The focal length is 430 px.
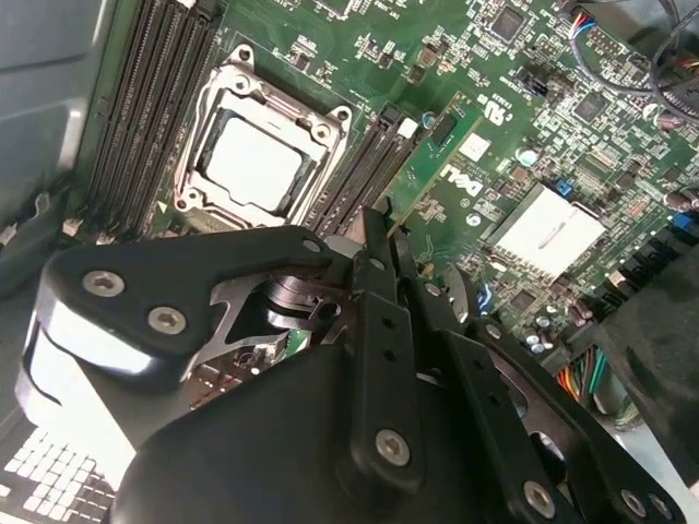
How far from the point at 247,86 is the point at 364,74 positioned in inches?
2.29

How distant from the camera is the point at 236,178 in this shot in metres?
0.24

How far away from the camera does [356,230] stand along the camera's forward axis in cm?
16.1

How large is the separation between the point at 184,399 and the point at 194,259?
2.9 centimetres

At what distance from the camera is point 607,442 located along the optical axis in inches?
3.76

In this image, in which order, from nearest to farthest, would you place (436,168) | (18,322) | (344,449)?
(344,449), (436,168), (18,322)

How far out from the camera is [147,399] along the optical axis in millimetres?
72

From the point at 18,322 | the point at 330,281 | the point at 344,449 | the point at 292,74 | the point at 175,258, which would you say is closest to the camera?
the point at 344,449

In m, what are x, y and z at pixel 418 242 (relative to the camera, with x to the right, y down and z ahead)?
(0.042, -0.009, 0.257)

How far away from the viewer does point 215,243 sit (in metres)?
0.10

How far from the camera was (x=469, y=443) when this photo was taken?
0.08 meters

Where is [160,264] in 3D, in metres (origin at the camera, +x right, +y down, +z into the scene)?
(-0.037, 0.001, 0.085)

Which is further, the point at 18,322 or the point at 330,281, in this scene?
the point at 18,322

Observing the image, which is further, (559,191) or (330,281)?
(559,191)

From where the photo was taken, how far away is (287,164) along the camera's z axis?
231mm

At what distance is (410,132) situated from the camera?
0.21 m

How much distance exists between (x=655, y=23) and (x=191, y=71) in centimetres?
22.0

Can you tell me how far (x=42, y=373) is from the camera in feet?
0.26

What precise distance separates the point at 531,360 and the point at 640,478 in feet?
0.12

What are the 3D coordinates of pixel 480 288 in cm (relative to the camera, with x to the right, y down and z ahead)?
(7.9, 1.8, 25.9)

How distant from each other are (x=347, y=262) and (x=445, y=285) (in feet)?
0.37

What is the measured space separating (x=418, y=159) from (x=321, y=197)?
8.7 centimetres

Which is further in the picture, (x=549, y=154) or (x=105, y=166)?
(x=105, y=166)
